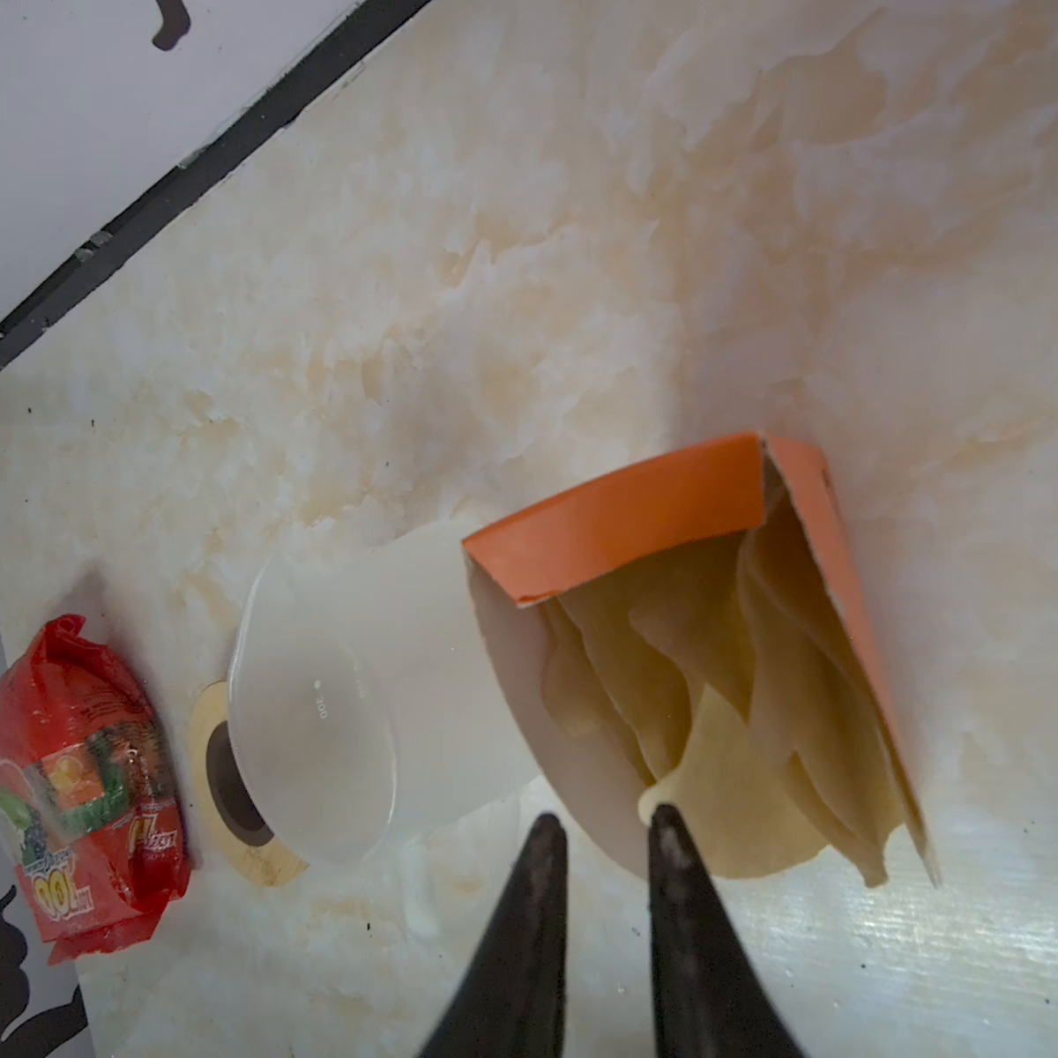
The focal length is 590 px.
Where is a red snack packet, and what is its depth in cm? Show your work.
Location: (60, 733)
Opposite edges: (29, 647), (138, 941)
Size in the image = sqrt((138 - 29)^2 + (941 - 647)^2) = 314 px
Actual size: about 17.5 cm
Depth = focal length * actual size / size in the image = 590 * 17.5 / 314 = 32.9 cm
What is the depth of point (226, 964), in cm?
37.6
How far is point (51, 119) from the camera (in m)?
0.303
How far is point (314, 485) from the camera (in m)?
0.291
